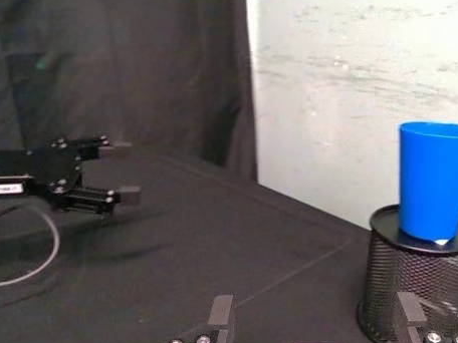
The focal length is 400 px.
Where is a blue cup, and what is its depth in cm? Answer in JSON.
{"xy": [441, 153], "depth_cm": 27.2}
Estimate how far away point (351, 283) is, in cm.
41.2
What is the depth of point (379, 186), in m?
0.84
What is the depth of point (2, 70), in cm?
70.8
